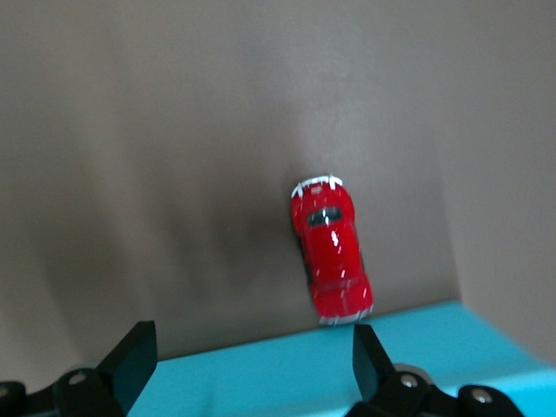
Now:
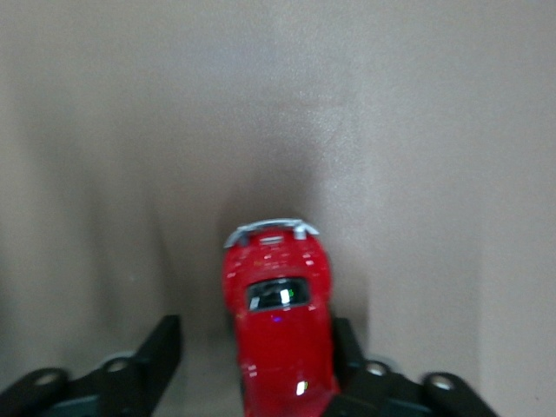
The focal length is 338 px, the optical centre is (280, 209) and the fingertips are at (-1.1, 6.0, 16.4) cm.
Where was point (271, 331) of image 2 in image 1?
[323, 238]
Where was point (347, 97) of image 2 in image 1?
[338, 99]
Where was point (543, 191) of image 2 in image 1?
[474, 133]
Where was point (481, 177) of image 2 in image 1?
[432, 133]
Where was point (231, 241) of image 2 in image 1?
[293, 193]
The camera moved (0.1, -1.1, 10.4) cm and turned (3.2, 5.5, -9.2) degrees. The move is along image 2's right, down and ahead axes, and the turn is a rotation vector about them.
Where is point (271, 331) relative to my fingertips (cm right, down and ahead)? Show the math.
In image 1: (323, 238)
Lens distortion: small
With the camera's turn undone = (323, 238) rotated by (-3.2, -5.5, 9.2) degrees = (284, 261)
Parallax in y = 261 − 331 = -70 px
Pixels from centre = 261 − 209 = 52 px
Depth = (focal length × move down − pixels from centre × move ahead) ÷ parallax = (338 × (-1.1) − 52 × 10.4) ÷ (-70) = (-371.8 − 540.8) ÷ (-70) = -912.6 ÷ (-70) = 13.0 cm
Right of the camera = (x − centre x) × depth ÷ focal length = (271 − 280) × 13.0 ÷ 338 = -0.3 cm
Down from the camera = (y − centre y) × depth ÷ focal length = (331 − 209) × 13.0 ÷ 338 = 4.7 cm
Offset = (right, down, depth) − fingertips = (-0.3, 4.7, 13.0) − (-1.1, 6.0, 16.4) = (0.8, -1.3, -3.4) cm
Between the fingers? maybe
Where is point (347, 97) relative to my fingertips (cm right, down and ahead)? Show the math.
In image 1: (338, 99)
Lens distortion: small
With the camera's turn undone = (338, 99) rotated by (-3.2, -5.5, 9.2) degrees = (319, 129)
Parallax in y = 129 − 97 = 32 px
Pixels from centre = 129 − 209 = -80 px
Depth = (focal length × move down − pixels from centre × move ahead) ÷ parallax = (338 × (-1.1) − (-80) × 10.4) ÷ 32 = (-371.8 − (-832)) ÷ 32 = 460.2 ÷ 32 = 14.4 cm
Right of the camera = (x − centre x) × depth ÷ focal length = (347 − 280) × 14.4 ÷ 338 = 2.9 cm
Down from the camera = (y − centre y) × depth ÷ focal length = (97 − 209) × 14.4 ÷ 338 = -4.8 cm
Offset = (right, down, depth) − fingertips = (2.9, -4.8, 14.4) − (-1.1, 6.0, 16.4) = (4.0, -10.8, -2.0) cm
Between the fingers? no
